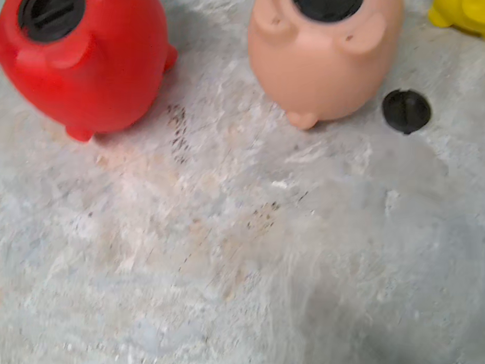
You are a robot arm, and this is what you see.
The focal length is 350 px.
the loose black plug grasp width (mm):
38
